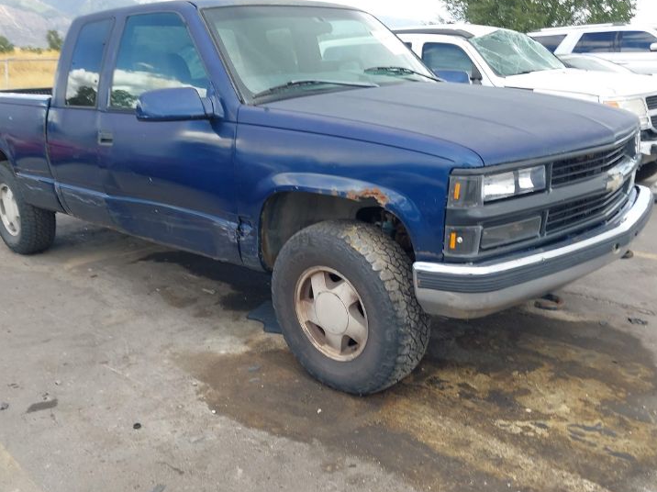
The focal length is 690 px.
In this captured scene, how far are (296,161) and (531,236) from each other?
1146 mm

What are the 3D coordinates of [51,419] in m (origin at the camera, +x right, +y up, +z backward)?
(-1.34, -0.84, -3.36)

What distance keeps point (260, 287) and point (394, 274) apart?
2.16 meters

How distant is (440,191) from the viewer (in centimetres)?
283

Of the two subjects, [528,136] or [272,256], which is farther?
[272,256]

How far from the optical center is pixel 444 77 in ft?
16.3

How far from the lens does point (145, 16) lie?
4.32 meters

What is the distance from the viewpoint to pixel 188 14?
3940 millimetres

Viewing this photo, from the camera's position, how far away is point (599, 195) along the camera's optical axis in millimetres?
3397

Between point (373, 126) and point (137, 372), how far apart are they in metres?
1.89

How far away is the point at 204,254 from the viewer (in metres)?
4.10

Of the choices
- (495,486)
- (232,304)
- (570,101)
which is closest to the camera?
(495,486)

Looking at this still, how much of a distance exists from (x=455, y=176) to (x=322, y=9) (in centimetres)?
223

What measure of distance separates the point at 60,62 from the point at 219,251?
2.24 m

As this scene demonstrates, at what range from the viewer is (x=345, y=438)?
3.09 m

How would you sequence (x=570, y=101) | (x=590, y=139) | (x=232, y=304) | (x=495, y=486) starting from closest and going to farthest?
(x=495, y=486) < (x=590, y=139) < (x=570, y=101) < (x=232, y=304)

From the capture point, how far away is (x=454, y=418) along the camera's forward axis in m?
3.21

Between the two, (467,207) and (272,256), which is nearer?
(467,207)

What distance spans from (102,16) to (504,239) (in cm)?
329

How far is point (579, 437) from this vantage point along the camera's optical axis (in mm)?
3021

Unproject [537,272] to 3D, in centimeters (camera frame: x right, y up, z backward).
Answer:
(92, -12, -302)

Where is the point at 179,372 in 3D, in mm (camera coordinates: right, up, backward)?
(-817, -692, -3792)

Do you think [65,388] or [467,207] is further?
[65,388]
